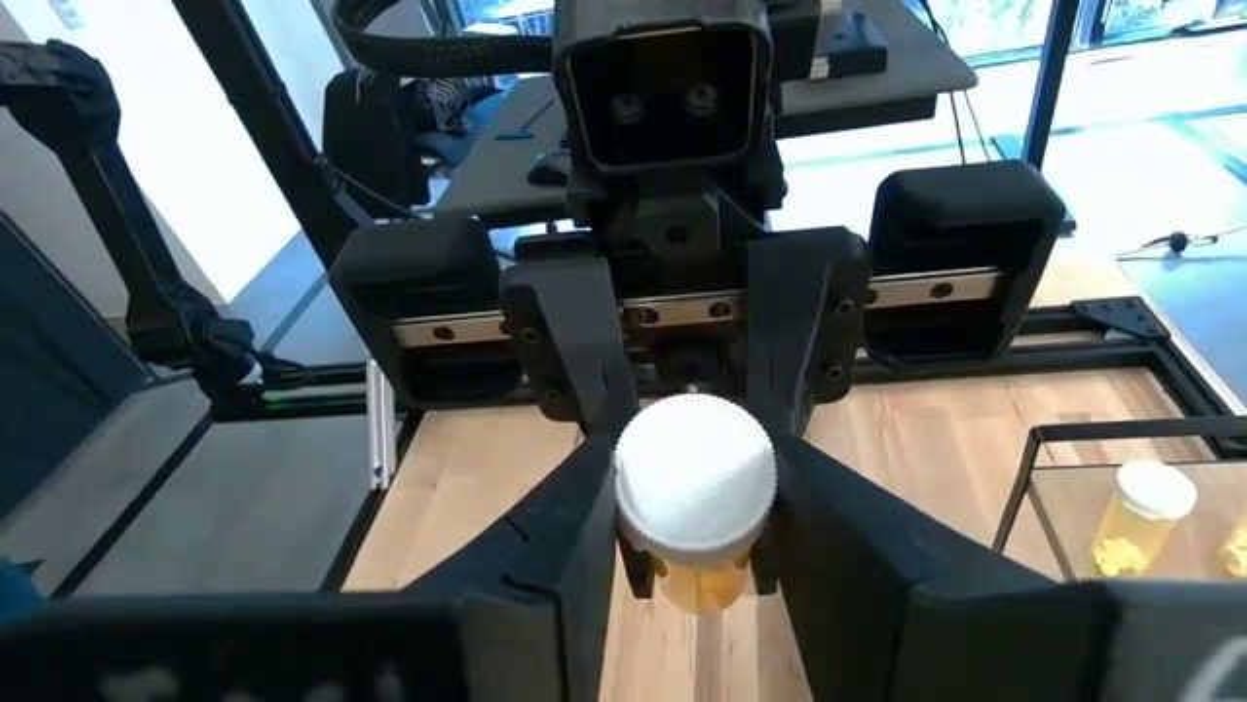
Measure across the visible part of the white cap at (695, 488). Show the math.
Physical span ≈ 2.6 cm
Endpoints: (695, 394), (695, 566)
Apparent span = 566 - 394 = 172 px
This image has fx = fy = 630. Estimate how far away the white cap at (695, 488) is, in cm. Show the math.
Distance = focal length · physical span / apparent span = 630 · 2.6 / 172 = 9.5 cm
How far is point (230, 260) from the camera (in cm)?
267.4
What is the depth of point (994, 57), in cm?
311.2
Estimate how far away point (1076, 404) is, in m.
0.557
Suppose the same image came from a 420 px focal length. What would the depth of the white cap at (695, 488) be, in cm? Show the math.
Distance = focal length · physical span / apparent span = 420 · 2.6 / 172 = 6.3 cm
